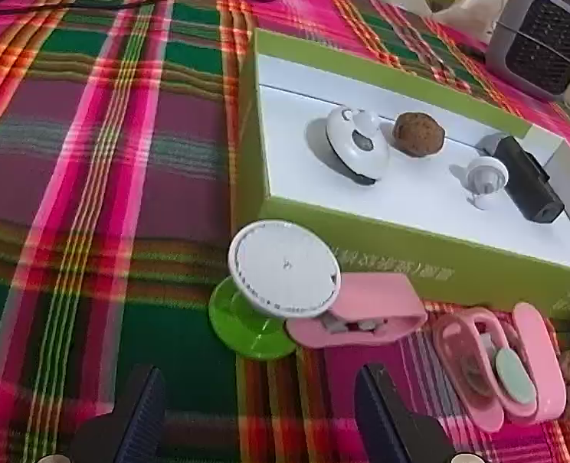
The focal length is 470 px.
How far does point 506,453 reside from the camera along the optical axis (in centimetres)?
14.7

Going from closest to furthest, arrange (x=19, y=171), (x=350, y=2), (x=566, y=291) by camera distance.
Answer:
1. (x=19, y=171)
2. (x=566, y=291)
3. (x=350, y=2)

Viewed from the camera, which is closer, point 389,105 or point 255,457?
point 255,457

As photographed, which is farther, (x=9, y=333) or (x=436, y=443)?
(x=9, y=333)

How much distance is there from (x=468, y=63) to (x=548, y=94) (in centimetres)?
10.7

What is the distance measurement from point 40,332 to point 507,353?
0.514 feet

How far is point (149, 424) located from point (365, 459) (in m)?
0.071

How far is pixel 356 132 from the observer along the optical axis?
0.221m

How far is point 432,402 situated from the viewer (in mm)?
154

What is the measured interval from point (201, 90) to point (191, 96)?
10 millimetres

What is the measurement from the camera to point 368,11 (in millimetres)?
483

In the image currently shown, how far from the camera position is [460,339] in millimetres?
159

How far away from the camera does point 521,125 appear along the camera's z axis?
29.3 centimetres

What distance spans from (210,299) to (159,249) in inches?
1.11

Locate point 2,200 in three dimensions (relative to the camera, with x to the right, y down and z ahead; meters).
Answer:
(-0.105, -0.013, 0.154)

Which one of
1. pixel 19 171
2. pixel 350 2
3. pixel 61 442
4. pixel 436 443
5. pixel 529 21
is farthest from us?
pixel 350 2

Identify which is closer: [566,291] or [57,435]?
[57,435]

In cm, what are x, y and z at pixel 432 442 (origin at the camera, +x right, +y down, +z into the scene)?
(3.0, 4.1, 8.4)

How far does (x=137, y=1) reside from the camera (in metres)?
0.314

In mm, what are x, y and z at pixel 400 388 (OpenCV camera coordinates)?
(41, 54, 154)

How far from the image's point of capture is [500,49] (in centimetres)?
45.5

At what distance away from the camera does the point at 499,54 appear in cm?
45.8

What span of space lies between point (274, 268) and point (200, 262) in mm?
42
